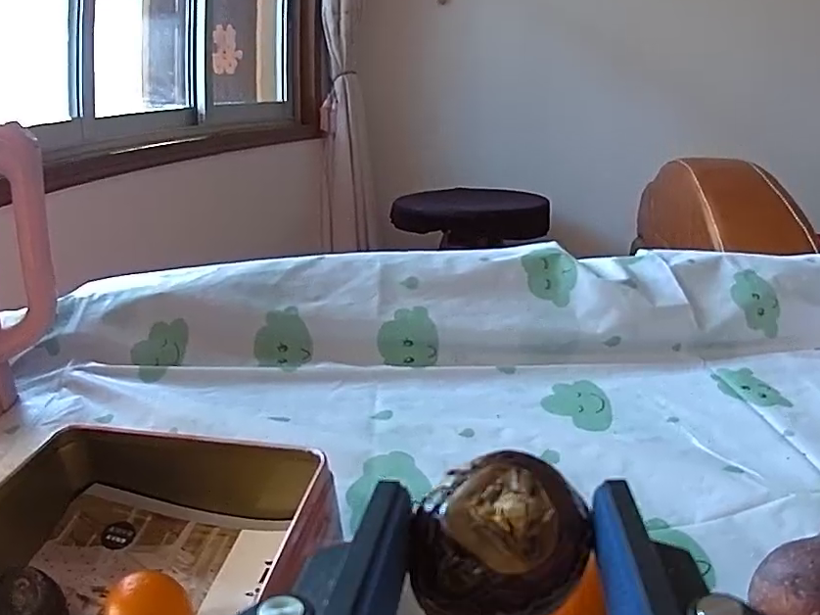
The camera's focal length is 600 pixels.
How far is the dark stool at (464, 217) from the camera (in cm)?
217.5
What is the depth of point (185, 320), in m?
0.409
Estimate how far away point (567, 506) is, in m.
0.117
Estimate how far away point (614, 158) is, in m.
2.436
